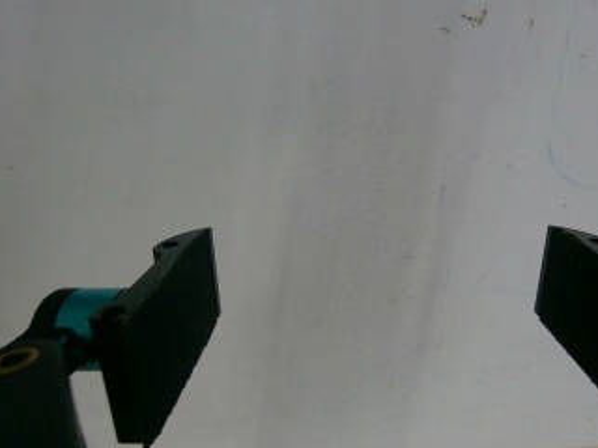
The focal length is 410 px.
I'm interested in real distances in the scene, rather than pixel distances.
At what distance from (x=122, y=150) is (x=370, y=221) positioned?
132mm

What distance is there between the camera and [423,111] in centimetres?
21.6

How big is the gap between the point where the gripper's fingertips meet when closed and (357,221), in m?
0.12

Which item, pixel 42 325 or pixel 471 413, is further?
pixel 471 413

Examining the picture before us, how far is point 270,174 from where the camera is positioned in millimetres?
214

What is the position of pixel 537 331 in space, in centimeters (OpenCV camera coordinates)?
(15.8, 7.1, 25.6)

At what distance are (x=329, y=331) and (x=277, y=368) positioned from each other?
0.122 feet

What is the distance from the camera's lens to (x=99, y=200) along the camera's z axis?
0.680ft

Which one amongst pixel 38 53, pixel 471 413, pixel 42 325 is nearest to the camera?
pixel 42 325

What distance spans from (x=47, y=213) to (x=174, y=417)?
12.9 cm

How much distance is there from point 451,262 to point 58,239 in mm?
211

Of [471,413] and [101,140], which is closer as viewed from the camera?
[101,140]

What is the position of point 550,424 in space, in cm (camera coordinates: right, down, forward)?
(17.9, 14.4, 27.4)

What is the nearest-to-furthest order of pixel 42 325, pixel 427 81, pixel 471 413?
pixel 42 325 < pixel 427 81 < pixel 471 413

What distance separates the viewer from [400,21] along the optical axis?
0.20 meters

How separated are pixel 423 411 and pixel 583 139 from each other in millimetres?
199

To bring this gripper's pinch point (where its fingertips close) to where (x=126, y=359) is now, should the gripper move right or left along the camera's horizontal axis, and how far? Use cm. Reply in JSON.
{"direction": "left", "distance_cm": 4.6}

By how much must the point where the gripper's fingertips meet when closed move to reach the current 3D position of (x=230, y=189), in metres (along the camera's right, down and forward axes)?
(-0.053, -0.024, 0.102)

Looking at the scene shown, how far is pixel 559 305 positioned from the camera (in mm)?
92

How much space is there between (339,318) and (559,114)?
177 millimetres

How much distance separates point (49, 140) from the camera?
7.85 inches

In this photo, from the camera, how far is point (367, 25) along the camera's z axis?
0.668 feet

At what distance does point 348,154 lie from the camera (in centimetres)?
21.7

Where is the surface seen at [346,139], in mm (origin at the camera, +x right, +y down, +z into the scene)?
(26, -45, 215)

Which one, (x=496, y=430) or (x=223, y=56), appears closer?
(x=223, y=56)

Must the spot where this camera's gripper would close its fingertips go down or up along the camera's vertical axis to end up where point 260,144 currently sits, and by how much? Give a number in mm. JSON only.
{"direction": "up", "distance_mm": 47}

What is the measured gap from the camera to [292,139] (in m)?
0.21
